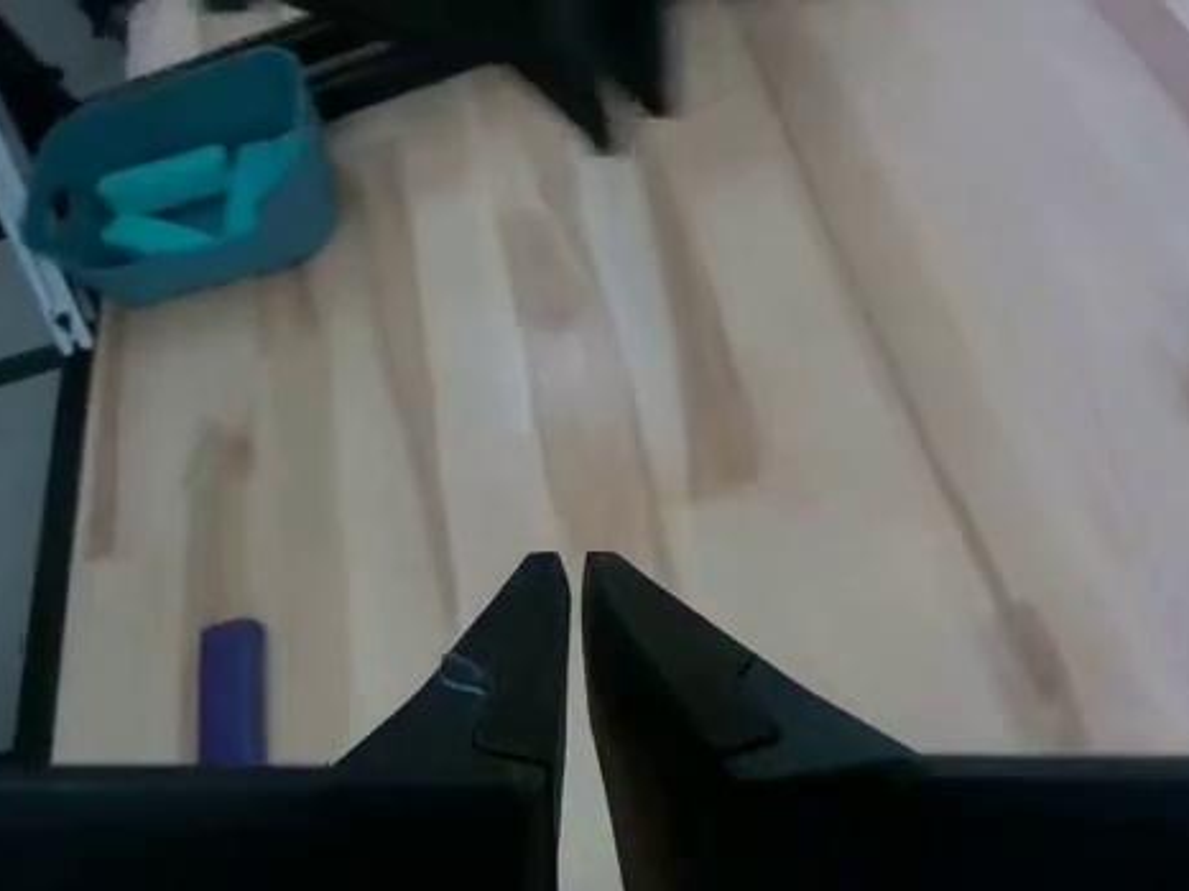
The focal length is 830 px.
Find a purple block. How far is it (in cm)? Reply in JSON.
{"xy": [233, 713], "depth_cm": 32.6}
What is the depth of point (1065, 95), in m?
0.35
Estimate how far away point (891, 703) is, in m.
0.27
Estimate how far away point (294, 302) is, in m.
0.43
